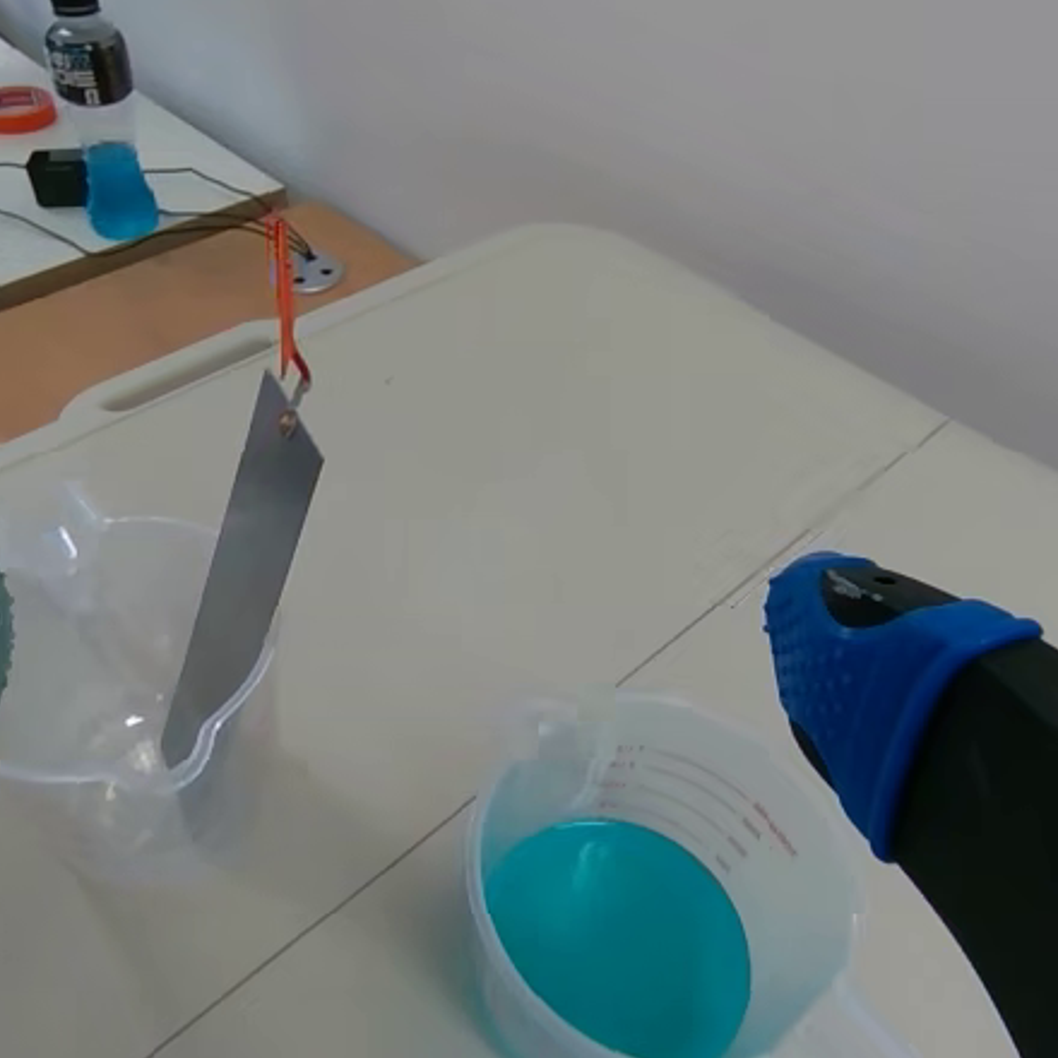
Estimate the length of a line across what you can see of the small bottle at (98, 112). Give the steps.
True size ≈ 5.7 cm
Opposite edges: (73, 119), (133, 104)
Size in the image = √((133 - 73)² + (119 - 104)²) = 62 px
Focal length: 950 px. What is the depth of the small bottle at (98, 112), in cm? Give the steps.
Distance = focal length · true size / size in the image = 950 · 5.7 / 62 = 87.3 cm
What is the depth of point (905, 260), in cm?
58.5
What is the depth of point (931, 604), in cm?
9.2
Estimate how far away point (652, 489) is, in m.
0.42
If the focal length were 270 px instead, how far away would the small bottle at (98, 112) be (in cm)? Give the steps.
Distance = focal length · true size / size in the image = 270 · 5.7 / 62 = 24.8 cm
